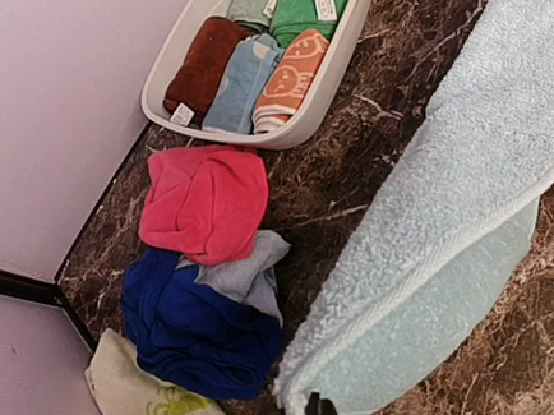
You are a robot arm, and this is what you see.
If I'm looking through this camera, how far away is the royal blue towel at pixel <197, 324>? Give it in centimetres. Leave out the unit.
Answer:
45.0
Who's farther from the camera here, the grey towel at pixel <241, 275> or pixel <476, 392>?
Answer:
grey towel at pixel <241, 275>
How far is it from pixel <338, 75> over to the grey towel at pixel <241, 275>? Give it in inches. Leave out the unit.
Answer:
10.2
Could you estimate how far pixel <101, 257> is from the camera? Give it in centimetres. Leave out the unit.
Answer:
63.8
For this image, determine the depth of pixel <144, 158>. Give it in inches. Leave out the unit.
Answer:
25.8
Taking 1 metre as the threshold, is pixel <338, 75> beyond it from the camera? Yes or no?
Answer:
No
